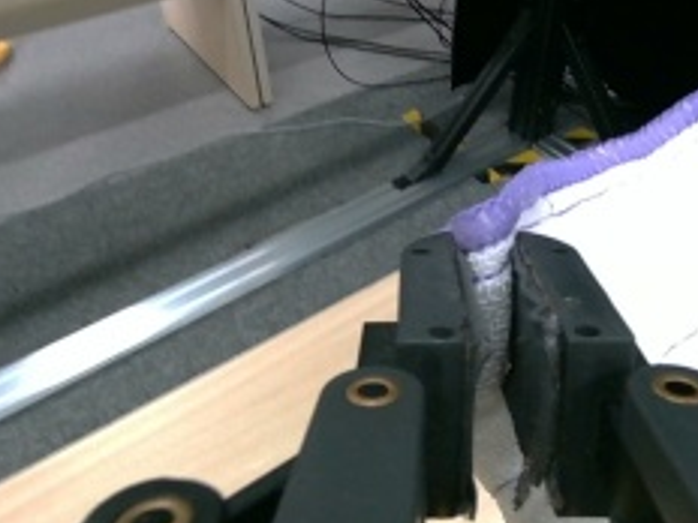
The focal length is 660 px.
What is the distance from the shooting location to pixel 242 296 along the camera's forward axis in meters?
1.214

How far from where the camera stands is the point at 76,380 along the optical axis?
1104mm

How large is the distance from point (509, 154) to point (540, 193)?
1.386 metres

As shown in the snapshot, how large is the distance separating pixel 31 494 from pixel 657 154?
30.1 centimetres

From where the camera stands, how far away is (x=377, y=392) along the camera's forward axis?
73mm

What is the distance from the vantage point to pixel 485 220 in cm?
11.4

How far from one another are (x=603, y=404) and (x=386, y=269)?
116.7 centimetres

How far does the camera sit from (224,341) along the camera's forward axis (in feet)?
3.795

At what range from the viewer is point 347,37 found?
1.845 meters

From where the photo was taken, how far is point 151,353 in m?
1.143

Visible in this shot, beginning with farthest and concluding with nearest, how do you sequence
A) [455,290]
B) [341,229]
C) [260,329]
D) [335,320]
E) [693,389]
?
[341,229] → [260,329] → [335,320] → [455,290] → [693,389]

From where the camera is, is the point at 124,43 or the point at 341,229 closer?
the point at 341,229

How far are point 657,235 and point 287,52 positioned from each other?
5.845ft

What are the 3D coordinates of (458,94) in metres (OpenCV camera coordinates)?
(0.284, -0.427, 1.636)

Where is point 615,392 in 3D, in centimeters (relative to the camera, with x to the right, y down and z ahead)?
(3.2, 1.6, 7.5)

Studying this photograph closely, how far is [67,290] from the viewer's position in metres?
1.240

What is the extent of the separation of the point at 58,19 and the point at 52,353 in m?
0.631

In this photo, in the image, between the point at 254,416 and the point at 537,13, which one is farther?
the point at 537,13

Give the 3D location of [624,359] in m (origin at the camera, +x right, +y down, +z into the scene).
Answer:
(0.032, 0.012, 0.074)

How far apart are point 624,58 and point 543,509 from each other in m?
1.309

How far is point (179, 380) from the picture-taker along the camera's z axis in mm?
1101

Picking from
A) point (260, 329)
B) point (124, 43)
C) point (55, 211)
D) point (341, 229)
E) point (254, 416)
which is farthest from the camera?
point (124, 43)

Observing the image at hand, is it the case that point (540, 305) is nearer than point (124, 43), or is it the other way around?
point (540, 305)
